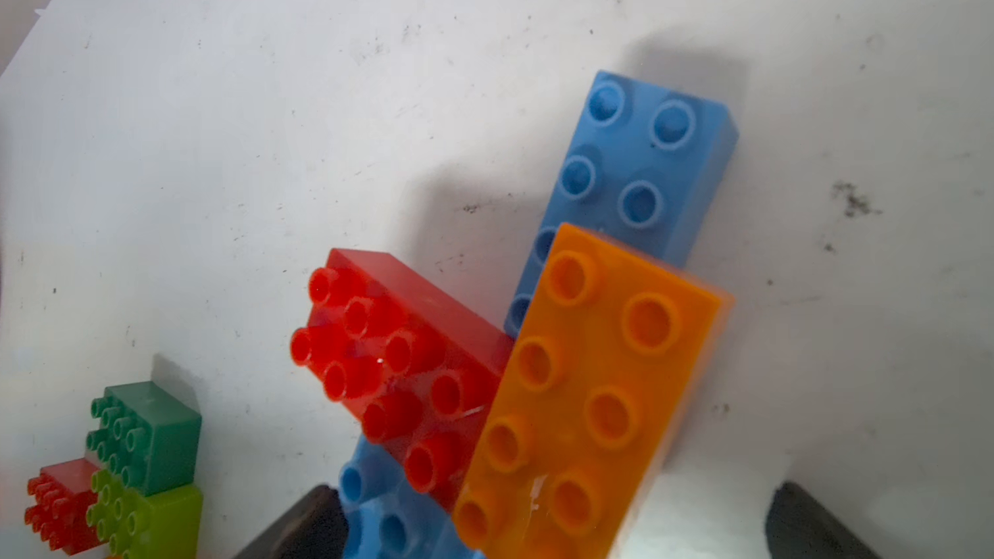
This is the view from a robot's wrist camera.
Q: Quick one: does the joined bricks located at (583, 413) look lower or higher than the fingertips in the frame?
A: Higher.
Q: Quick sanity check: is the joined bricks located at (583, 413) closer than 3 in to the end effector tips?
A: Yes.
